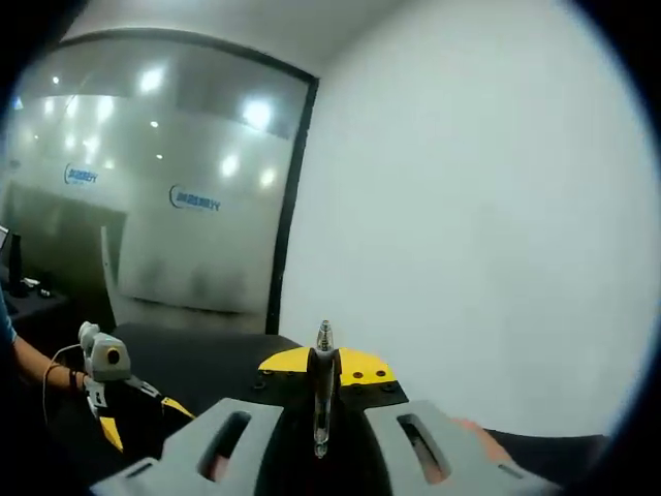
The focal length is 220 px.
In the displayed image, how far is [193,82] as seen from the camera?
2.455ft

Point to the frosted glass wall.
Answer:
[155,186]

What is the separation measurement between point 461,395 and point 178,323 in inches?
40.00

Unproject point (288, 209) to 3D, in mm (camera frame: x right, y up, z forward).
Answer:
(-192, 187, 1056)

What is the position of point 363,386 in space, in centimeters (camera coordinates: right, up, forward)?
(1.4, -5.5, 7.3)

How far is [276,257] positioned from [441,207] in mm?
786

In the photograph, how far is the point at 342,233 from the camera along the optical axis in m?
0.711

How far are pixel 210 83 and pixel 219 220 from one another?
2.590 feet

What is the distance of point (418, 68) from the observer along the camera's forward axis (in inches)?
20.10

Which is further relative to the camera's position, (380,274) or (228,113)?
(228,113)

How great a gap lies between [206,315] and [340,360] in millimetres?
940

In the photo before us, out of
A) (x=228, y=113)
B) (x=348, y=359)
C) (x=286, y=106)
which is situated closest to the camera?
(x=348, y=359)

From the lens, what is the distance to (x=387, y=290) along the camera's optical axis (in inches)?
20.64

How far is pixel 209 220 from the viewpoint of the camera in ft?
2.804

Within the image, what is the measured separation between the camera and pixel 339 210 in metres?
0.746

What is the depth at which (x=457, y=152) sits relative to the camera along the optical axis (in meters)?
0.410

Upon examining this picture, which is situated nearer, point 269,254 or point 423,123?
point 423,123

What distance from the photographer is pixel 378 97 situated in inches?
26.23
